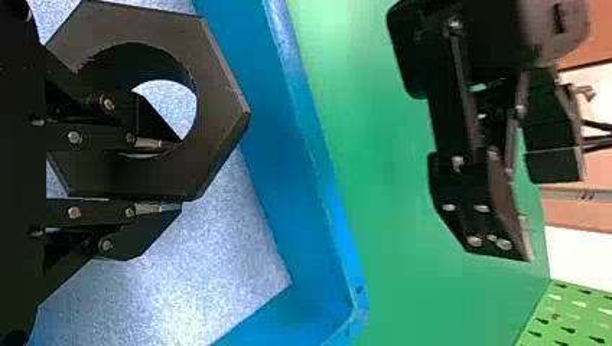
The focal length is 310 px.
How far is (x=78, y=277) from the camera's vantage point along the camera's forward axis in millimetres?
212

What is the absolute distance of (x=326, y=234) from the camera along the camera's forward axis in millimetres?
243

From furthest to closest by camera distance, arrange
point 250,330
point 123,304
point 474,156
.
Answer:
1. point 250,330
2. point 123,304
3. point 474,156

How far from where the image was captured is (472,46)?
121 mm

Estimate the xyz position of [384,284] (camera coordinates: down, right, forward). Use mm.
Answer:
(155, 109, 441)

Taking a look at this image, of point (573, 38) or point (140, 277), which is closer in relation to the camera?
point (573, 38)

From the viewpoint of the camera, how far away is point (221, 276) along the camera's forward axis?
0.903 feet

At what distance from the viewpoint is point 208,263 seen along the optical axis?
0.27m

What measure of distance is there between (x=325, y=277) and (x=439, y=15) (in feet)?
0.70

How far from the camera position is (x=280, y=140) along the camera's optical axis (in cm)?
24.1

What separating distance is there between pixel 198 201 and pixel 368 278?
0.865 feet

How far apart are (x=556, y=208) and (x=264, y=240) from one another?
156.8 cm

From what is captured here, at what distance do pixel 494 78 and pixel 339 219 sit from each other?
14.7cm

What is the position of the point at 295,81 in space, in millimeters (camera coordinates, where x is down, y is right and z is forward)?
(-65, -9, 215)

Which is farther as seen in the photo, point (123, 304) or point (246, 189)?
point (246, 189)

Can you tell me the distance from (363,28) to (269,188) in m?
0.27

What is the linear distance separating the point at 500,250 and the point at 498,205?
27 mm

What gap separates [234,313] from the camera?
11.10 inches

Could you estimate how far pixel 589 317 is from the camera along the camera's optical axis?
2.372 ft

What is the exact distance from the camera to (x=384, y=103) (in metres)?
0.43

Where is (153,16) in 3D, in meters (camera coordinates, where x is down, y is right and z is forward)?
(-0.065, -0.063, 0.126)

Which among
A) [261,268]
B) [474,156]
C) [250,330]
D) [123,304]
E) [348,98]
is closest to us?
[474,156]
